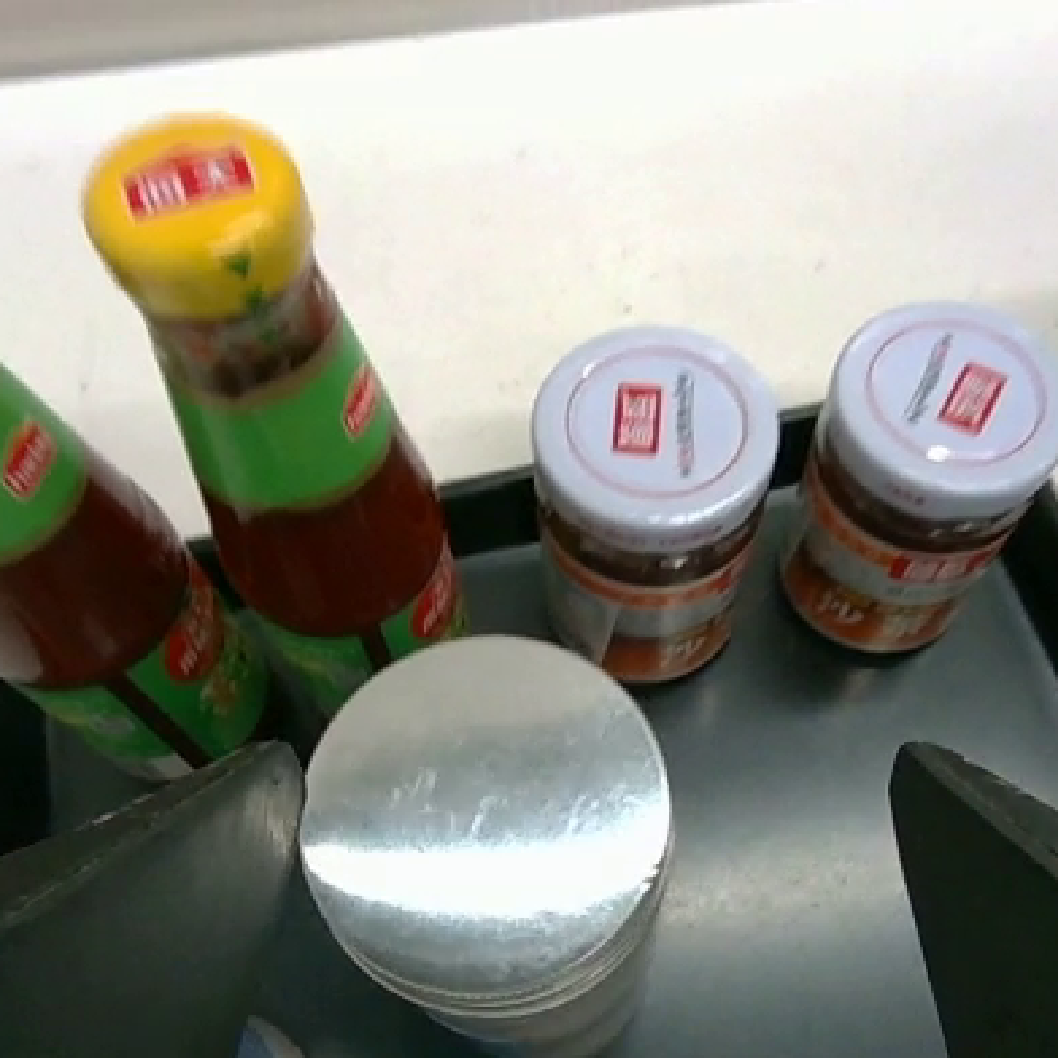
The physical width of the pale lid at (654, 419) comes out to 2.4 in.
The range from the camera to the pale lid at (654, 419) is 10.2 in.
